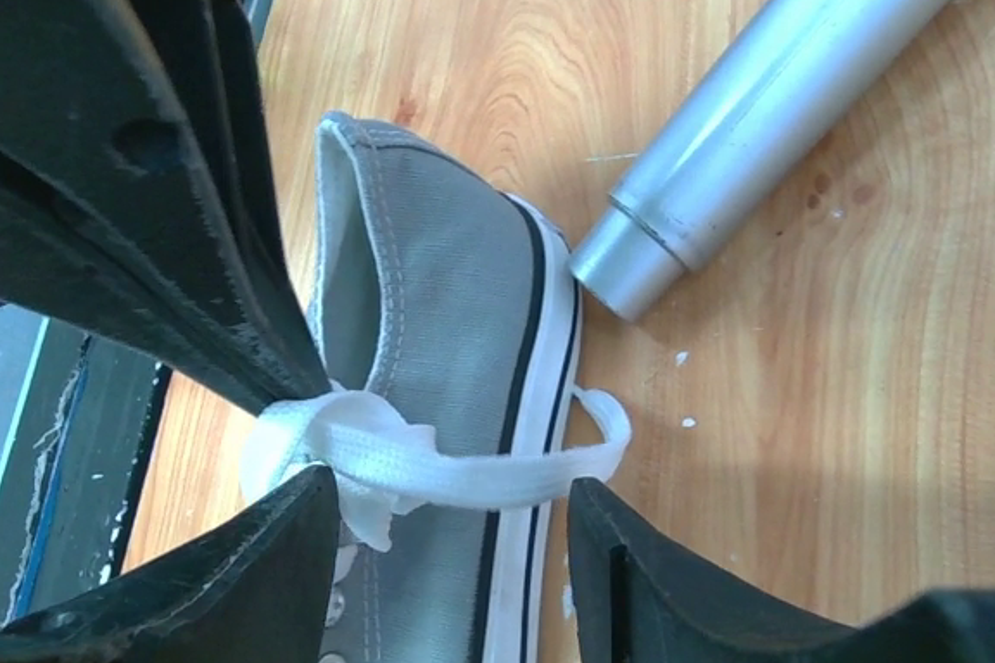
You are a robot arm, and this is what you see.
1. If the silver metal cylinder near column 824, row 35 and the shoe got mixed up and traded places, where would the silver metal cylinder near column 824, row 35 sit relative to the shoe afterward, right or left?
left
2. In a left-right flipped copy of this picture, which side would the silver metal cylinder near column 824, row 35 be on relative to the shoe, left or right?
left
